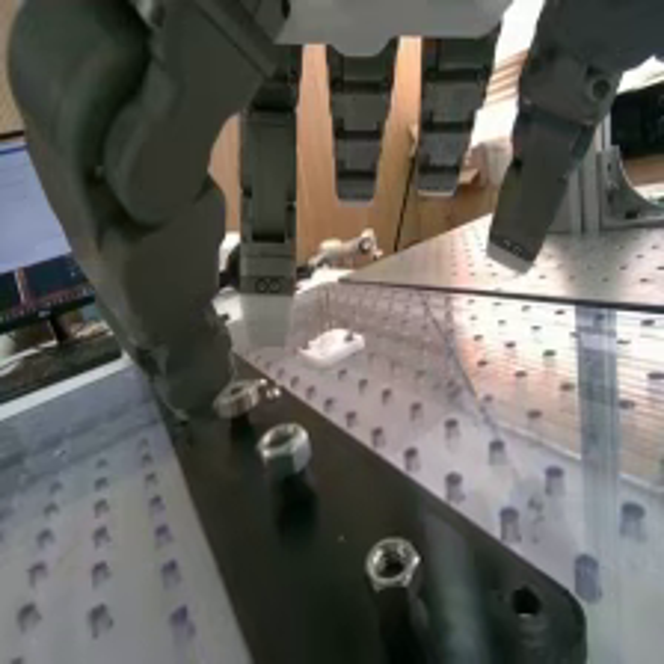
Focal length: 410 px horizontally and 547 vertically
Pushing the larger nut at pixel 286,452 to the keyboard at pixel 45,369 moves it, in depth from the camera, farther
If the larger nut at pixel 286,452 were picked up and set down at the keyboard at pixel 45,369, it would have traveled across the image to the left.
